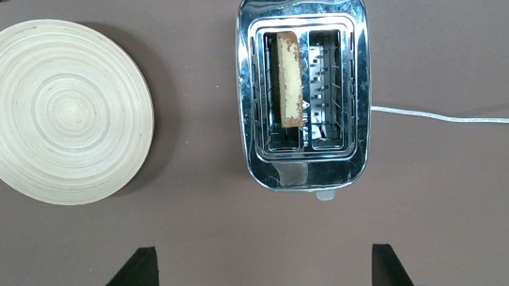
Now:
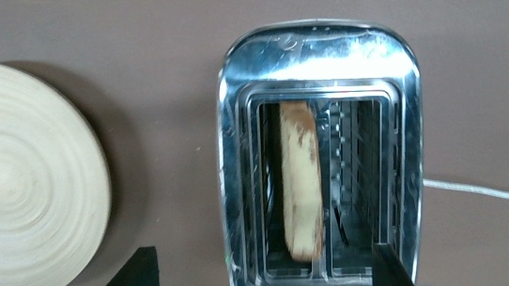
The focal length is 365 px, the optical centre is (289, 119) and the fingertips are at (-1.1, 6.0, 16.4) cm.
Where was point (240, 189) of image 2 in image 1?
[252, 89]
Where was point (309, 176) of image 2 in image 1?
[294, 68]
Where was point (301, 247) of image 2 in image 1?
[290, 115]
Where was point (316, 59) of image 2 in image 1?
[299, 3]
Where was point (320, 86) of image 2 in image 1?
[302, 22]
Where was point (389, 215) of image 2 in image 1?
[348, 106]
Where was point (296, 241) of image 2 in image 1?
[287, 113]
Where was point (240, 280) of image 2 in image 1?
[252, 150]
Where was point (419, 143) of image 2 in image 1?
[366, 58]
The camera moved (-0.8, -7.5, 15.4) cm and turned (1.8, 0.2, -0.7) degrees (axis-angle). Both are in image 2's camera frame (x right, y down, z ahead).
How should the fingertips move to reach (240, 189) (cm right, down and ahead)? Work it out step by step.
Match in image 1: (252, 89)
Lens distortion: small
Corrected for the turn = (252, 89) rotated by (-1.8, -0.2, 0.7) degrees = (251, 100)
Parallax in y = 100 − 189 = -89 px
Pixels from centre = 100 − 119 = -19 px
Depth = (focal length × move down − pixels from centre × move ahead) ÷ parallax = (365 × (-7.5) − (-19) × 15.4) ÷ (-89) = (-2737.5 − (-292.6)) ÷ (-89) = -2444.9 ÷ (-89) = 27.5 cm
Right of the camera = (x − centre x) × depth ÷ focal length = (240 − 289) × 27.5 ÷ 365 = -3.7 cm
Down from the camera = (y − centre y) × depth ÷ focal length = (189 − 119) × 27.5 ÷ 365 = 5.3 cm
From the fingertips = (right, down, depth) − fingertips = (-3.7, 5.3, 27.5) − (-1.1, 6.0, 16.4) = (-2.6, -0.7, 11.1) cm
Between the fingers? no
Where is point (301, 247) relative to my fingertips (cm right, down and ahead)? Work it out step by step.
Match in image 1: (290, 115)
Lens distortion: small
Corrected for the turn = (290, 115) rotated by (-1.8, -0.2, 0.7) degrees = (289, 126)
Parallax in y = 126 − 247 = -121 px
Pixels from centre = 126 − 119 = 7 px
Depth = (focal length × move down − pixels from centre × move ahead) ÷ parallax = (365 × (-7.5) − 7 × 15.4) ÷ (-121) = (-2737.5 − 107.8) ÷ (-121) = -2845.3 ÷ (-121) = 23.5 cm
Right of the camera = (x − centre x) × depth ÷ focal length = (301 − 289) × 23.5 ÷ 365 = 0.8 cm
Down from the camera = (y − centre y) × depth ÷ focal length = (247 − 119) × 23.5 ÷ 365 = 8.2 cm
From the fingertips = (right, down, depth) − fingertips = (0.8, 8.2, 23.5) − (-1.1, 6.0, 16.4) = (1.9, 2.2, 7.1) cm
Between the fingers? no
